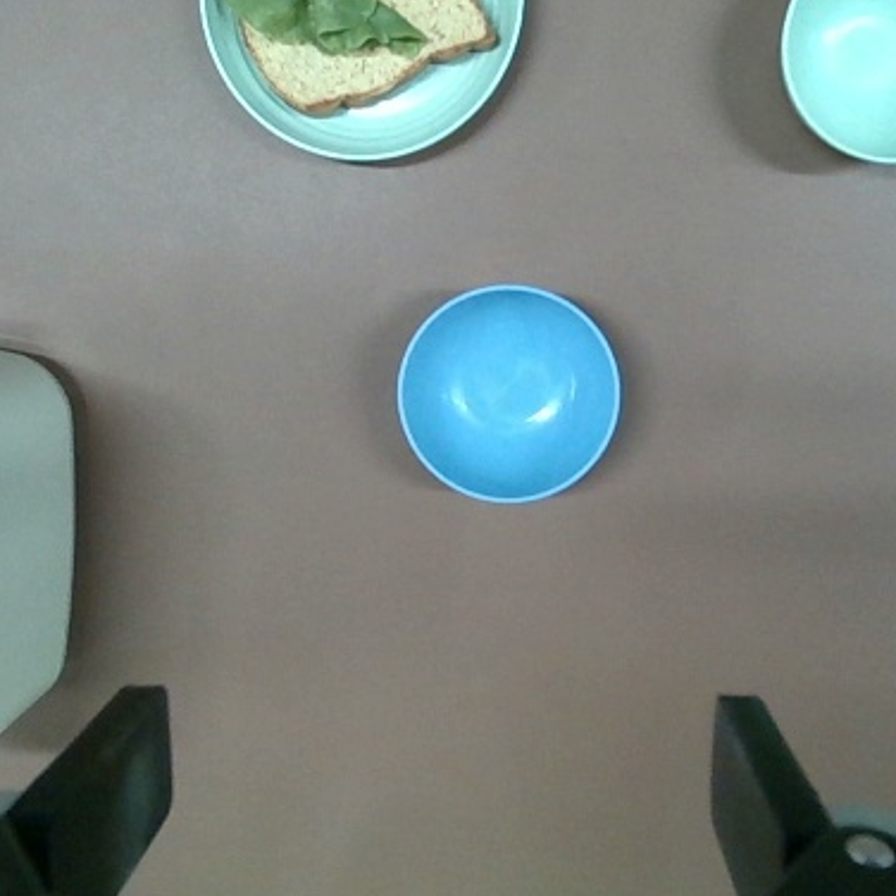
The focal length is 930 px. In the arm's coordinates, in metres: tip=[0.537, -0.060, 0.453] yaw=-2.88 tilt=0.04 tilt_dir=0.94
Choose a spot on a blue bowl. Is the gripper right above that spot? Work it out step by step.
Blue bowl: at (506, 375)
Going straight down, the gripper lands at: (509, 412)
Offset right in the image ~ -0.002 m
Offset up in the image ~ 0.024 m
Image right, in the arm's axes = (cos(yaw), sin(yaw)) = (cos(-2.88), sin(-2.88)) = (-0.966, -0.259)
Image up, in the arm's axes = (-sin(yaw), cos(yaw)) = (0.259, -0.966)
Move = offset right * image right + offset up * image up = -0.002 * (-0.966, -0.259) + 0.024 * (0.259, -0.966) = (0.008, -0.023) m
Target = tip + move = (0.537, -0.060) + (0.008, -0.023) = (0.545, -0.083) m
Length of the move = sqrt(0.008**2 + (-0.023)**2) = 0.024 m
Lined up (within 0.02 m)? 0.024 >= 0.02, so no
